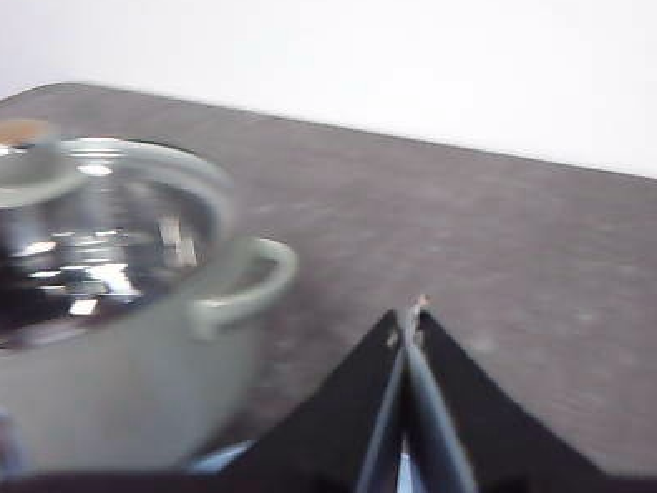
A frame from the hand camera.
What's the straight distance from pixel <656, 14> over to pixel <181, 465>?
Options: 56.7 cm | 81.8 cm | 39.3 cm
56.7 cm
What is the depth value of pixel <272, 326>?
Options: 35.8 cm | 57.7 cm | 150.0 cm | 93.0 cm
57.7 cm
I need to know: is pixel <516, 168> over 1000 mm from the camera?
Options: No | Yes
No
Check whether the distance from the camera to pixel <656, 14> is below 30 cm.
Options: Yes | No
No
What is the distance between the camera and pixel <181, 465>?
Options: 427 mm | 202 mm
427 mm
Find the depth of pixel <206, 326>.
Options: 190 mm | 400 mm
400 mm
